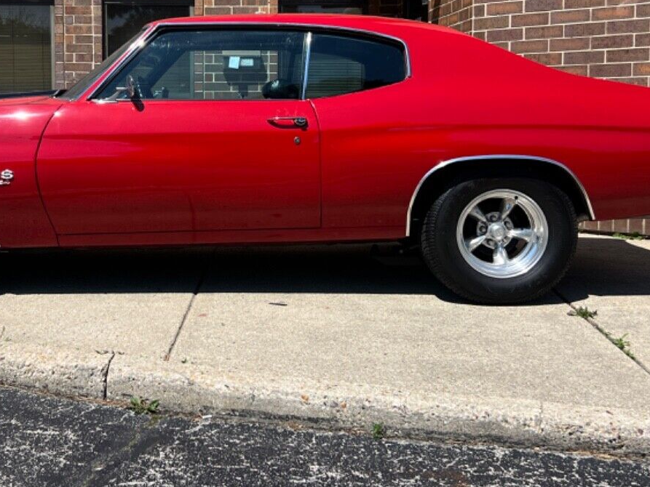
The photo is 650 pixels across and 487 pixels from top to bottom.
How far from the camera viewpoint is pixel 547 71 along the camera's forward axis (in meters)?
4.61

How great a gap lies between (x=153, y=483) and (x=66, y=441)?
47 cm

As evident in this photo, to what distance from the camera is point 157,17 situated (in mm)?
9987

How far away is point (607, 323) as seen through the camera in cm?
439

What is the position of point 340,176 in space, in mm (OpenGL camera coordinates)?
(79, 368, -4393)

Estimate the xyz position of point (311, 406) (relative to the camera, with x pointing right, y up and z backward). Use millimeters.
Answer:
(-60, -621, -3160)

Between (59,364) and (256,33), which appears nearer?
(59,364)

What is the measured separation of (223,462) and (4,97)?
3.07 metres

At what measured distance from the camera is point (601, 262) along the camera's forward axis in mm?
6027

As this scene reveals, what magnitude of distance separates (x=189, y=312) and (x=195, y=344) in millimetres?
590

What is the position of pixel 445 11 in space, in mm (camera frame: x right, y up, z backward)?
(1266, 2449, -8512)

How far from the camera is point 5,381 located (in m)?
3.41

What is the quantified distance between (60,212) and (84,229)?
0.53 feet

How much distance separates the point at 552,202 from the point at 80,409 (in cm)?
274

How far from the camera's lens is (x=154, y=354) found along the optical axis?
3.55 metres

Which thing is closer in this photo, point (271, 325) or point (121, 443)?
point (121, 443)

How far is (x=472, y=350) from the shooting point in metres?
3.82

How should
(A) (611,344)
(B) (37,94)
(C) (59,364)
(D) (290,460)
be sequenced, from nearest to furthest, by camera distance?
(D) (290,460)
(C) (59,364)
(A) (611,344)
(B) (37,94)

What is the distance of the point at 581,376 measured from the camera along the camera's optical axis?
3549 mm

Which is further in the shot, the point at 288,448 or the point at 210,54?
the point at 210,54

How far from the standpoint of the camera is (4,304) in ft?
14.3

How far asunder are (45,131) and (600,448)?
9.89ft

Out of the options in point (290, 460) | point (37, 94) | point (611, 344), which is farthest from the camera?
point (37, 94)
